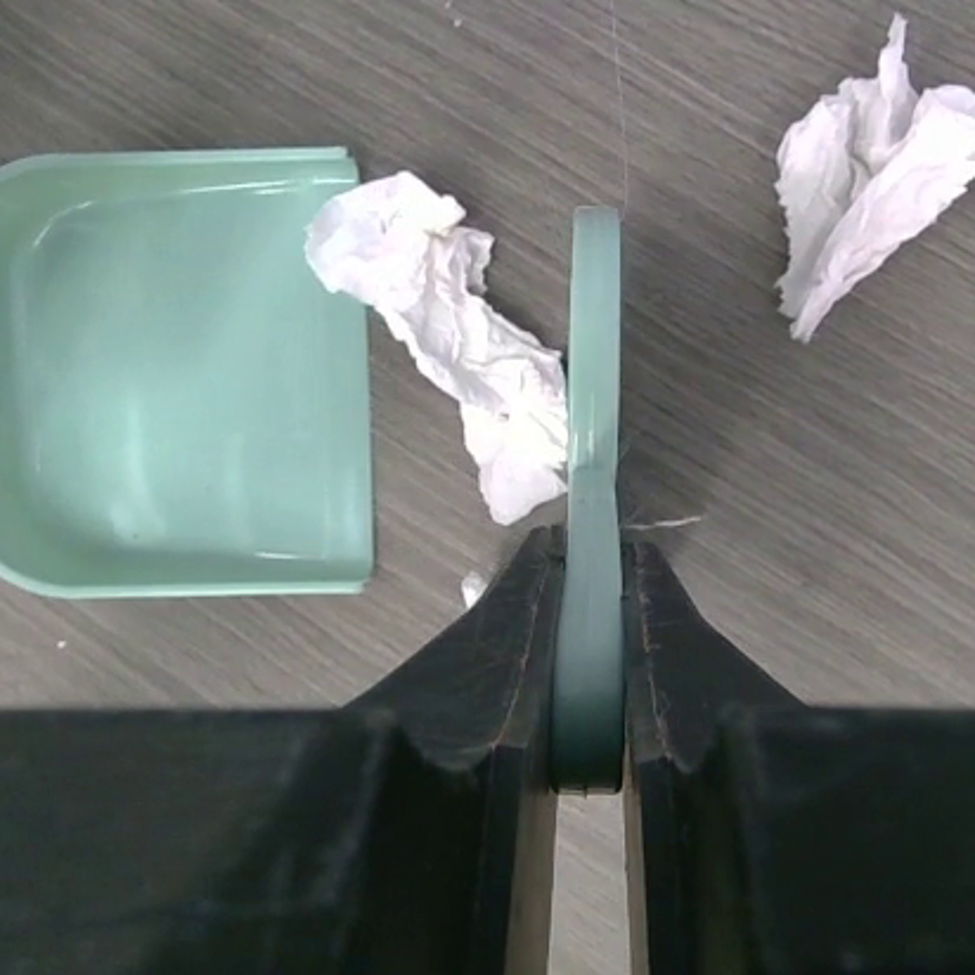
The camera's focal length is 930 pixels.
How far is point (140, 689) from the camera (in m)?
0.32
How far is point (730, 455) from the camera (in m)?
0.29
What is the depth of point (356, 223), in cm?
28.6
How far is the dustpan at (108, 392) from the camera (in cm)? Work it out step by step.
True size: about 14.5 cm
Edges: (102, 154), (114, 594)
Size in the image = sqrt((114 - 102)^2 + (594 - 154)^2) = 440 px
Depth = focal length * true size / size in the image = 930 * 14.5 / 440 = 30.6 cm
